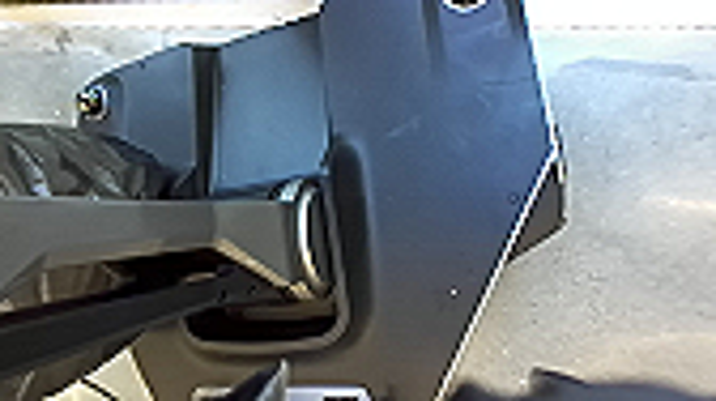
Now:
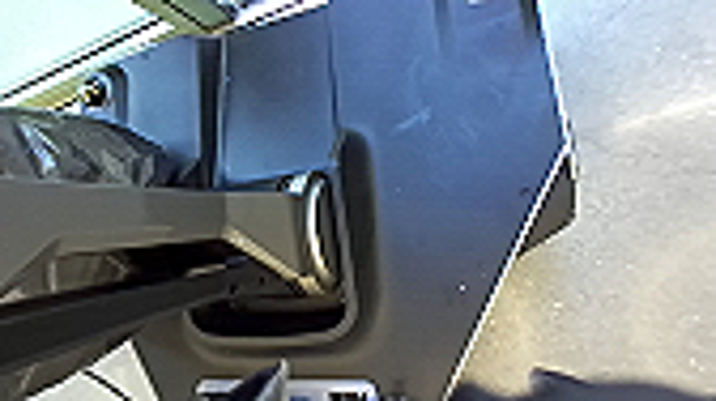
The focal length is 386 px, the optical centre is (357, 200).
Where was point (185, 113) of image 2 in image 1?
[182, 124]
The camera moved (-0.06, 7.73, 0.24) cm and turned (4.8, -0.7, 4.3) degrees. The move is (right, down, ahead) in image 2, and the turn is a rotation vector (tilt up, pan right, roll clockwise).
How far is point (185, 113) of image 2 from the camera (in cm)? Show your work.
Same point in image 1: (182, 124)
Lens distortion: small
Without the rotation = (182, 124) rotated by (-4.8, 0.7, -4.3) degrees = (186, 170)
Disparity in y = 170 - 113 = 57 px
Pixels from centre = 170 - 200 = -30 px
Depth = (focal length * move down - pixels from centre * move ahead) / disparity = (386 * 7.73 - (-30) * 0.24) / 57 = (2983.78 - (-7.2)) / 57 = 2990.98 / 57 = 52.5 cm
